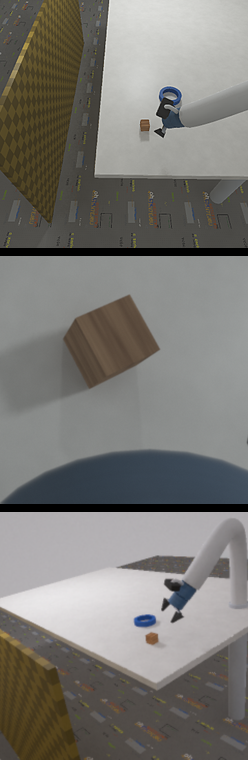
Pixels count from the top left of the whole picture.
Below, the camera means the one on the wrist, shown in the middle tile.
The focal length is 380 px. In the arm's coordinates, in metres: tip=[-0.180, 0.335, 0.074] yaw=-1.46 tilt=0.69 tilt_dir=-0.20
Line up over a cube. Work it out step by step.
Cube: at (110, 341)
Going straight down, the gripper lands at: (56, 446)
Error right in the image ~ 0.022 m
Error up in the image ~ 0.055 m
Image right, in the arm's axes = (cos(yaw), sin(yaw)) = (cos(-1.46), sin(-1.46)) = (0.111, -0.994)
Image up, in the arm's axes = (-sin(yaw), cos(yaw)) = (0.994, 0.111)
Move = error right * image right + error up * image up = 0.022 * (0.111, -0.994) + 0.055 * (0.994, 0.111) = (0.057, -0.016) m
New position = tip + move = (-0.180, 0.335) + (0.057, -0.016) = (-0.123, 0.319) m
Distance to move = sqrt(0.057**2 + (-0.016)**2) = 0.059 m
Lined up already (within 0.02 m)? 0.059 >= 0.02, so no
